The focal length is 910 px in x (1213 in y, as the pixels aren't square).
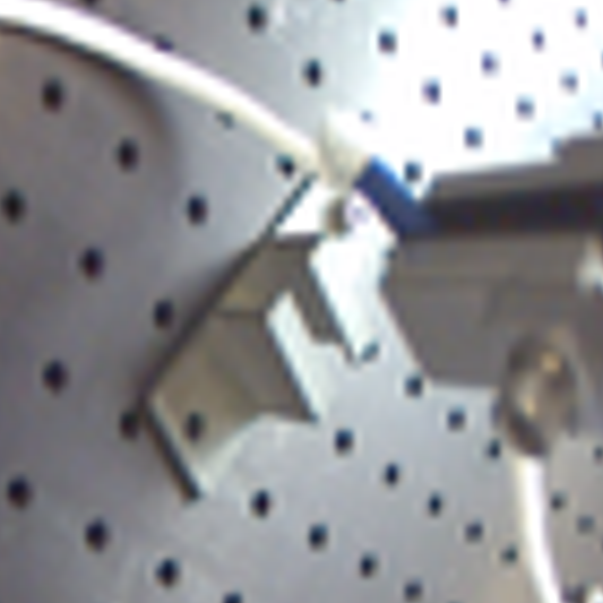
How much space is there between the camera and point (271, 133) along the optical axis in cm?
24.0

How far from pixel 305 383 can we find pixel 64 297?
0.214 ft

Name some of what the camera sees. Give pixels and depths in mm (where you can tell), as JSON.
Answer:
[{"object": "cable", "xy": [30, 12]}, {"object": "grey fixture", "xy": [271, 366], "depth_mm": 243}]

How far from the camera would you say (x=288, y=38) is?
0.274 m

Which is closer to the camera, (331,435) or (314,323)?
(314,323)

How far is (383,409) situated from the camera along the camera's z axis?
302mm

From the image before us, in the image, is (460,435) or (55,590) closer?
(55,590)

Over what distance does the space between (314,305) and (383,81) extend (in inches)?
3.39

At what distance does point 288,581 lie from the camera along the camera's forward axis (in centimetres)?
27.8

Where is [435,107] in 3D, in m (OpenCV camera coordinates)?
(0.047, -0.051, 0.316)

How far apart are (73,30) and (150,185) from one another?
40 mm

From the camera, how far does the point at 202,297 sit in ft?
0.836

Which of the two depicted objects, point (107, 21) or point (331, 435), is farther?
point (331, 435)

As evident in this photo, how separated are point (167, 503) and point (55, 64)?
9.6 centimetres

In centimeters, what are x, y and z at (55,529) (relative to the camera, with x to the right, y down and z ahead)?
(-6.4, 4.5, 22.8)

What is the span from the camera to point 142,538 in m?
0.244

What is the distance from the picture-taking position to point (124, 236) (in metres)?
0.239

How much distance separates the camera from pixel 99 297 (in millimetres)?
235
